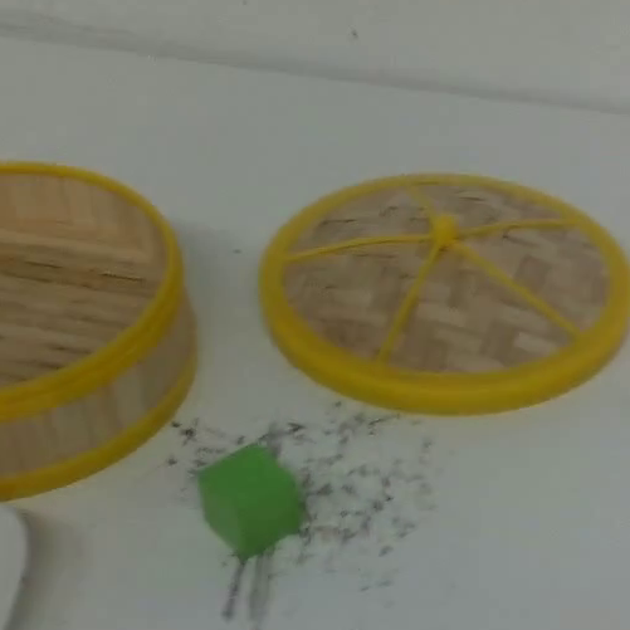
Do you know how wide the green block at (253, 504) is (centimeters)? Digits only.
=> 4.8
